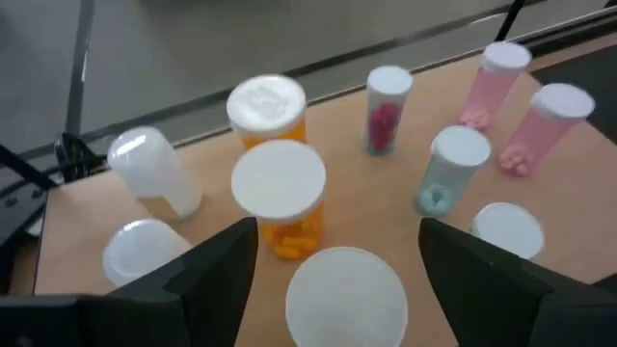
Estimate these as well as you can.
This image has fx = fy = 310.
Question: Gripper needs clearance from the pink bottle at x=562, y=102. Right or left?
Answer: Left

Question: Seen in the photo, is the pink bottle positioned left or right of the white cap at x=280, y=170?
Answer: Right

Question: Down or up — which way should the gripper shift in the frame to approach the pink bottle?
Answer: Up

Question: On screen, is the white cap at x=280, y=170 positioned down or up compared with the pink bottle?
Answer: Down

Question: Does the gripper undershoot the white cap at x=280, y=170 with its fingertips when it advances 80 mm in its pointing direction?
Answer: No

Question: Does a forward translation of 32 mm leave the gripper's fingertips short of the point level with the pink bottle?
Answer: Yes

